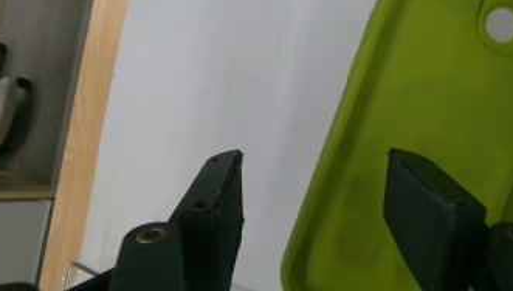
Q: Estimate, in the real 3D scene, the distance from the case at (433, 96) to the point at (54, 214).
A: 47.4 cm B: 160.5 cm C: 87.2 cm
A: A: 47.4 cm
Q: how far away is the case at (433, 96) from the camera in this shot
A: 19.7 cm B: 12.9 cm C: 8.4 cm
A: B: 12.9 cm
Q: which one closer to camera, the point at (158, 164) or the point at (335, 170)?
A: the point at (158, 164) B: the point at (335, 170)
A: B: the point at (335, 170)
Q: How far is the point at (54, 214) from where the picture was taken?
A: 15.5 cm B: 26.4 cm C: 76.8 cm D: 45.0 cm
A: D: 45.0 cm
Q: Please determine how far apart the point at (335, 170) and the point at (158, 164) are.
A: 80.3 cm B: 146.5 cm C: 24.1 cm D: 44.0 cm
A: C: 24.1 cm
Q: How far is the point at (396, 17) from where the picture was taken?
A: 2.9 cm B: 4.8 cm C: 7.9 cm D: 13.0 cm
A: D: 13.0 cm
